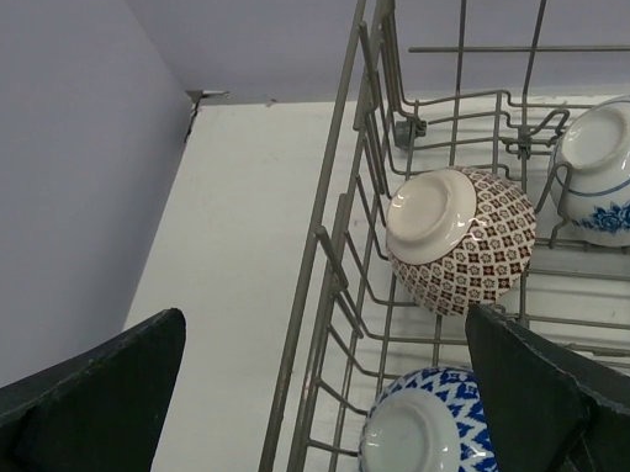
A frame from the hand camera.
Judging from the image, how far is the point at (101, 340) from the point at (548, 413)? [cm]
approx. 48.1cm

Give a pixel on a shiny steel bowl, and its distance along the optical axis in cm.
not in frame

Looking at this photo, is the point at (531, 434) farther from the camera than the brown-patterned bowl at (462, 238)? Yes or no?
no

Now find how far the blue-patterned bowl at (432, 451) is from the point at (141, 64). [cm]
approx. 48.3cm

What's the distance to the point at (237, 234) from the camera position? [cm]
approx. 49.2cm

